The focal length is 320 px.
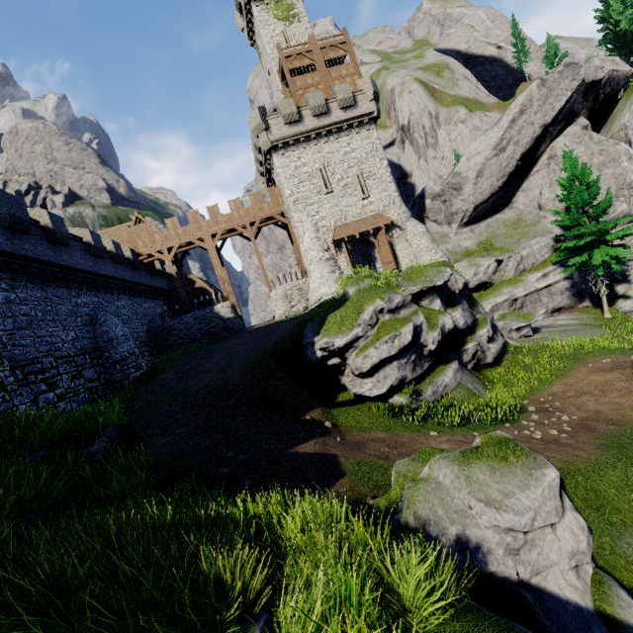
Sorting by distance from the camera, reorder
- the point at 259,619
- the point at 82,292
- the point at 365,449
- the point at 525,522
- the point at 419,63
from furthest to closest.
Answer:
the point at 419,63 → the point at 82,292 → the point at 365,449 → the point at 525,522 → the point at 259,619

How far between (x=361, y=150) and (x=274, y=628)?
31.3 meters

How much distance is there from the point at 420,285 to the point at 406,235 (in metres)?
12.8

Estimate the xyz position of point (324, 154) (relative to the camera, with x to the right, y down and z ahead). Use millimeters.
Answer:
(746, -14354, 28094)

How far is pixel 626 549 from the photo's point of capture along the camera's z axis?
675 centimetres

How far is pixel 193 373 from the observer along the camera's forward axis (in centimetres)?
1691

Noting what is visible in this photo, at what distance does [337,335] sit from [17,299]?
15.4 m

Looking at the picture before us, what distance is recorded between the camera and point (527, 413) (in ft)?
45.8

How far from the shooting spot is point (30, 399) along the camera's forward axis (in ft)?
45.6

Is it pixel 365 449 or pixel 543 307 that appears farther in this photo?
pixel 543 307

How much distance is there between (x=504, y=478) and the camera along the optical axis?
19.6 feet

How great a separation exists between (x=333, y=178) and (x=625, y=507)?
27.3 metres

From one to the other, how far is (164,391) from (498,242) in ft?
104

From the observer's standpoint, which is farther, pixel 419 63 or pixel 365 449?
pixel 419 63

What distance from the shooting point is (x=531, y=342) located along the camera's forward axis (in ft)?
73.4

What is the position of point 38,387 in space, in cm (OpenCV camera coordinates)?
(-1279, 325, 1454)

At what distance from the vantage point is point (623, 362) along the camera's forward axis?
16.7 meters

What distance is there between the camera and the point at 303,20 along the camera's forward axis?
30.9 m

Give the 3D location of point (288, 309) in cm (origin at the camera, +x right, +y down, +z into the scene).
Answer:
(-268, -70, 3005)

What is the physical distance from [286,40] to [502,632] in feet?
134

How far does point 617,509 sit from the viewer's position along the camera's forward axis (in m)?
7.63

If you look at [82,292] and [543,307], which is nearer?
[82,292]

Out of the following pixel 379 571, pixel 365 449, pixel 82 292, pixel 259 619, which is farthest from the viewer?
pixel 82 292
